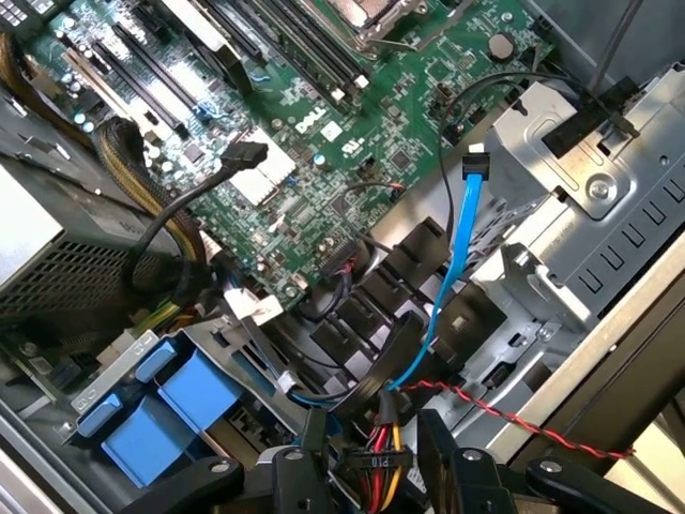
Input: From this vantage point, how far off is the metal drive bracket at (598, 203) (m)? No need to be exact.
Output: 0.25
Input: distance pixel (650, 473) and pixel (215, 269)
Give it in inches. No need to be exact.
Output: 15
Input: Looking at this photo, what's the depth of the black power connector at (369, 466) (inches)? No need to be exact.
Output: 6
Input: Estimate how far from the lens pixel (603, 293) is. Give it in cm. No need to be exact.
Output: 24
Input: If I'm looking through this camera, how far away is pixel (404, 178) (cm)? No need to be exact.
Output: 33
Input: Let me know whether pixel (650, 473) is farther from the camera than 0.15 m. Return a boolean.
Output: True
